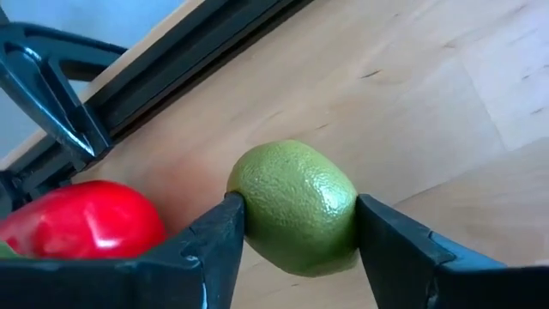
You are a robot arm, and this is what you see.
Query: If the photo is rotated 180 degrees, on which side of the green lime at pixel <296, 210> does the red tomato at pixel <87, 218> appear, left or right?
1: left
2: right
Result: 2
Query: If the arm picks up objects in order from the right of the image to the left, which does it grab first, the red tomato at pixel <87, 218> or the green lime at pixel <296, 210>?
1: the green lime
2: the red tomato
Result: 1
